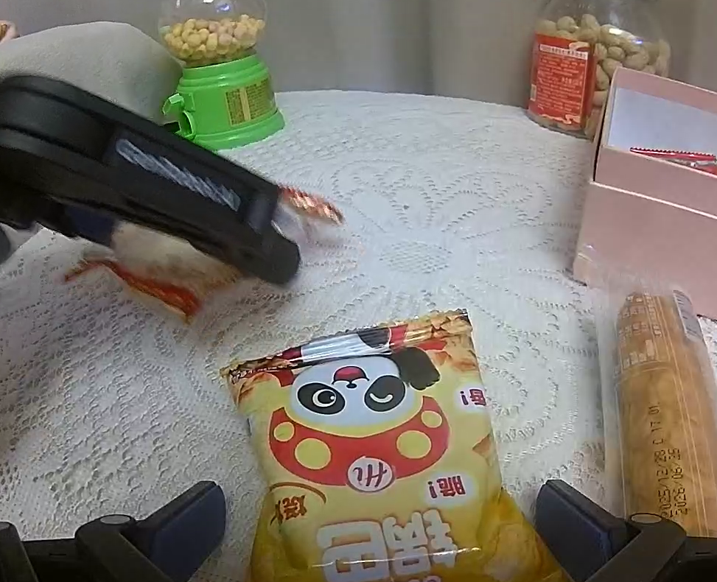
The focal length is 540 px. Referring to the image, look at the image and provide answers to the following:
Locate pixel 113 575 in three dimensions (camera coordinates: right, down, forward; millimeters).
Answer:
(-36, 40, 67)

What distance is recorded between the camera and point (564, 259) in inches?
10.32

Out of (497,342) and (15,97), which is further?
(497,342)

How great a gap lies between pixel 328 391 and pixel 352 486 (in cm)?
3.1

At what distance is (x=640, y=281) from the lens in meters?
0.228

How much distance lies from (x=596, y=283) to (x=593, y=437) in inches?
3.69

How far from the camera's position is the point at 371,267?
26.0cm

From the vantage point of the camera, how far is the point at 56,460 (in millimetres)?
170

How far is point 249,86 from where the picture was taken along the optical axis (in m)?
0.397

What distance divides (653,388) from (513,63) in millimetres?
399

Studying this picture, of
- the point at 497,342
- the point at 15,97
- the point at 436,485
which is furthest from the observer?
the point at 497,342

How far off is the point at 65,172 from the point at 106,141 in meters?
0.012

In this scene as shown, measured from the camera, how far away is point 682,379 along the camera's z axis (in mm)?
149

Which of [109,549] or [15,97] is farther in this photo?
[15,97]

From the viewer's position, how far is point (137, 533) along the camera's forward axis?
8.8cm

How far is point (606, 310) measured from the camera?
0.227 metres

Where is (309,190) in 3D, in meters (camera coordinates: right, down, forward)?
(-0.030, -0.061, 0.335)

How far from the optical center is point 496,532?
0.125m

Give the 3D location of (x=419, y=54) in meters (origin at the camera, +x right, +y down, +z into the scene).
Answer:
(0.058, -0.239, 0.521)

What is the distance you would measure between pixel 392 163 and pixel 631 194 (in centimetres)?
18.0

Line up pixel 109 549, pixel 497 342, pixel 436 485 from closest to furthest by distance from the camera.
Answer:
pixel 109 549, pixel 436 485, pixel 497 342

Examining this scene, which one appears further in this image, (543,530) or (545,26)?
(545,26)

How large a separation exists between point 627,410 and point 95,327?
0.219 metres
